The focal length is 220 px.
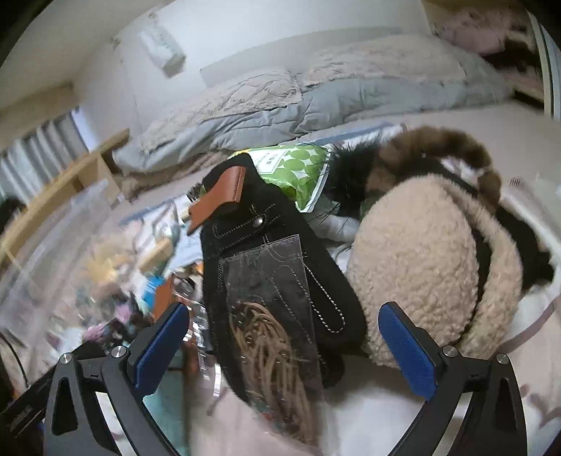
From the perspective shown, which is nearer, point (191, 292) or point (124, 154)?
point (191, 292)

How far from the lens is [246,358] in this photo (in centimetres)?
14.3

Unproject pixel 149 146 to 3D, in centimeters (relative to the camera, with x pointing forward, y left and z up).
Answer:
(74.4, 52.4, 33.4)

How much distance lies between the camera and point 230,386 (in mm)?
151

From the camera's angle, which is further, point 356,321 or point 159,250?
point 159,250

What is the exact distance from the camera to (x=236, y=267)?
15.8 cm

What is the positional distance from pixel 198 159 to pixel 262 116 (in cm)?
28.1

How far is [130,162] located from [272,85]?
0.614m

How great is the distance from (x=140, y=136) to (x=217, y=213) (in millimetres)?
894

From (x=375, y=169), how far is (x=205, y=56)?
1.169 meters

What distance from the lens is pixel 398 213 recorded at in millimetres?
129

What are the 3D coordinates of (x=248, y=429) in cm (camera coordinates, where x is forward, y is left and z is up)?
(12.9, 2.9, -16.8)

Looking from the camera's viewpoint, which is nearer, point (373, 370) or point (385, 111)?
point (373, 370)

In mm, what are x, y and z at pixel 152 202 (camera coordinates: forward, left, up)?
(694, 451, 95)

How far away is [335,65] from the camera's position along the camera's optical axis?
2.092 feet

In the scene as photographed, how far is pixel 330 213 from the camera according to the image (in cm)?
25.7

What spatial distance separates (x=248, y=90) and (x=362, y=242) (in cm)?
74.2

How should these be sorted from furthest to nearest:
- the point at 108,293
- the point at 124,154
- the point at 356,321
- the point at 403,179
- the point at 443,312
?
the point at 124,154
the point at 108,293
the point at 403,179
the point at 356,321
the point at 443,312

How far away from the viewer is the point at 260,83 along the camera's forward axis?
66.8 centimetres

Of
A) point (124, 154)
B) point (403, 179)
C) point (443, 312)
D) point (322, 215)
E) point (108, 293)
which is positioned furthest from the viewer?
point (124, 154)

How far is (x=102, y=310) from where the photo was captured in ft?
0.980

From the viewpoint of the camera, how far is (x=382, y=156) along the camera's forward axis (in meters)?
0.198

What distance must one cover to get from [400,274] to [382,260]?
1.8 centimetres
